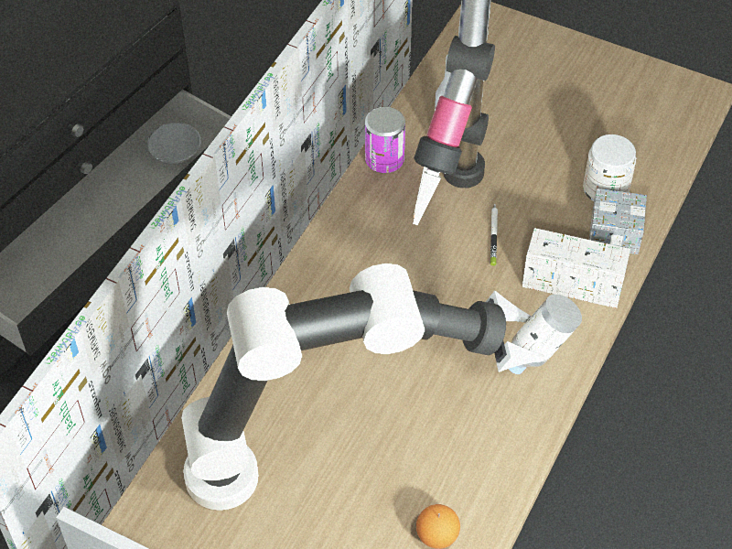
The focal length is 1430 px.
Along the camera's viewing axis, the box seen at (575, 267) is 2.45 metres out.
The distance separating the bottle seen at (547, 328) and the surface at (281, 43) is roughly 1.94 metres.
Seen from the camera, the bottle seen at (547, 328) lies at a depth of 2.13 metres.
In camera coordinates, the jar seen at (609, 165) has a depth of 2.56 metres.
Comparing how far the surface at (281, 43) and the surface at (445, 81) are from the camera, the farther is the surface at (281, 43).
